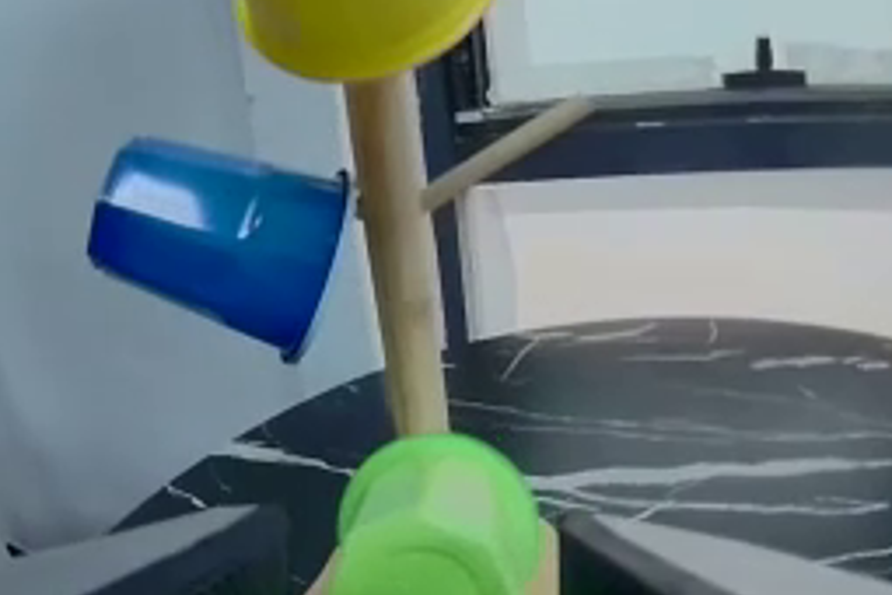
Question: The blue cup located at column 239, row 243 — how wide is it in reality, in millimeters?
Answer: 48

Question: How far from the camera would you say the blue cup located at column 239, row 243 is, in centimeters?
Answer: 15.2

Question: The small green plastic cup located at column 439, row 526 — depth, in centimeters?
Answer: 8.5

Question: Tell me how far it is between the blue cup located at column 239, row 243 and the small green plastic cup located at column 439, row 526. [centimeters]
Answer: 10.1

